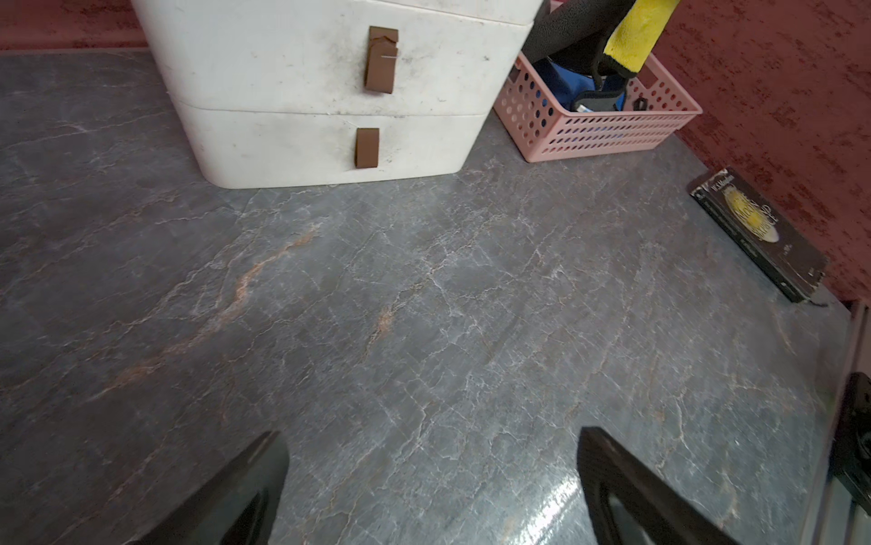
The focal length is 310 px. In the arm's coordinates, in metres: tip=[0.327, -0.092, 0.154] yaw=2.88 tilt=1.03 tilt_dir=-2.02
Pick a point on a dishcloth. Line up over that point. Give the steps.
Dishcloth: at (636, 32)
Spot straight below the gripper: (372, 454)
Gap right in the picture ≈ 0.233 m
Gap up in the picture ≈ 0.374 m
Picture right, in the arm's axes = (cos(yaw), sin(yaw)) = (cos(2.88), sin(2.88)) = (-0.966, 0.259)
Picture up, in the arm's axes = (-sin(yaw), cos(yaw)) = (-0.259, -0.966)
Move = gap right · picture right + gap up · picture up = 0.233 · (-0.966, 0.259) + 0.374 · (-0.259, -0.966) = (-0.322, -0.301) m
New position = tip + move = (0.327, -0.092) + (-0.322, -0.301) = (0.005, -0.393) m
Length of the move = √((-0.322)² + (-0.301)²) = 0.441 m
Lined up before moving (within 0.02 m)? 0.441 ≥ 0.02, so no
